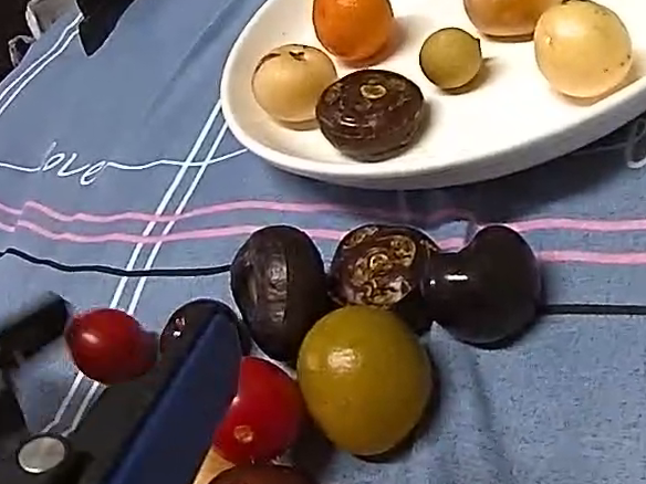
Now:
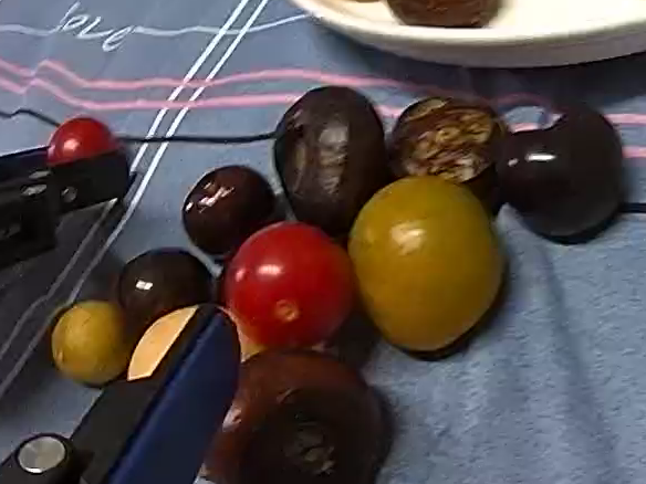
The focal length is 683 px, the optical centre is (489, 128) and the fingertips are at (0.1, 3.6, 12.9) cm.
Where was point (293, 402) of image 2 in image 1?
out of view
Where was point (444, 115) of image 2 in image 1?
[375, 242]
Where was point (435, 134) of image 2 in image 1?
[368, 260]
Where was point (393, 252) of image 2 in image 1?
[331, 376]
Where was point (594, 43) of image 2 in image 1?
[511, 157]
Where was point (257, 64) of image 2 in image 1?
[219, 196]
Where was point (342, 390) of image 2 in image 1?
out of view
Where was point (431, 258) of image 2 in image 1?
[365, 377]
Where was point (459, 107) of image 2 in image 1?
[389, 233]
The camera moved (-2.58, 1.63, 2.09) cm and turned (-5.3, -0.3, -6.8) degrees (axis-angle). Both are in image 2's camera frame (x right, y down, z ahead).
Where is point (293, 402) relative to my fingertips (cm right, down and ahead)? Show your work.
Match in image 1: out of view, so can't triangulate
Depth ≈ 12.9 cm
Right of the camera ≈ -4.0 cm
Down from the camera ≈ 5.7 cm
From the fingertips = (right, down, depth) − fingertips = (-4.0, 5.7, 12.9) − (0.1, 3.6, 12.9) = (-4.1, 2.1, 0.0) cm
Between the fingers? no
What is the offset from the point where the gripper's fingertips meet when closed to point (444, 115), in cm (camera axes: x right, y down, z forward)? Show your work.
Match in image 1: (375, 242)
Lens distortion: small
With the camera's turn undone = (375, 242) rotated by (5.3, 0.3, 6.8) degrees = (371, 164)
Disparity in x = 371 − 444 = -73 px
Pixels from centre = 371 − 489 = -118 px
Depth = (focal length × move right − pixels from centre × move ahead) ÷ disparity = (683 × (-2.58) − (-118) × 2.09) ÷ (-73) = (-1762.14 − (-246.62)) ÷ (-73) = -1515.52 ÷ (-73) = 20.8 cm
Right of the camera = (x − centre x) × depth ÷ focal length = (444 − 489) × 20.8 ÷ 683 = -1.4 cm
Down from the camera = (y − centre y) × depth ÷ focal length = (115 − 128) × 20.8 ÷ 683 = -0.4 cm
From the fingertips = (right, down, depth) − fingertips = (-1.4, -0.4, 20.8) − (0.1, 3.6, 12.9) = (-1.5, -4.0, 7.9) cm
Between the fingers? no
